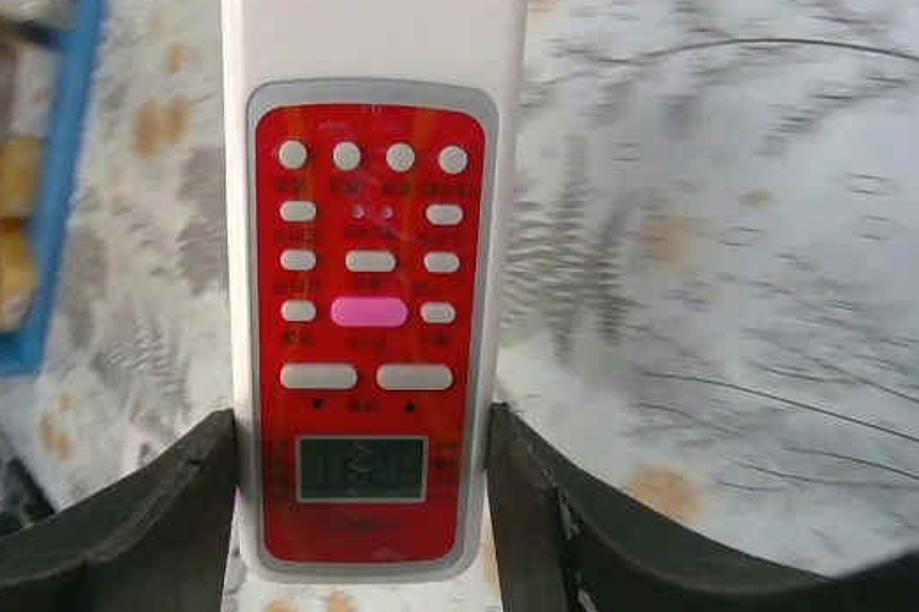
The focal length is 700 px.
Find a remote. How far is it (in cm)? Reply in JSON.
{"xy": [374, 29], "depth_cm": 11.0}
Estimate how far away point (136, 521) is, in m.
0.086
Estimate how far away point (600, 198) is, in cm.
22.6
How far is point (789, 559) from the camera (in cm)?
18.9
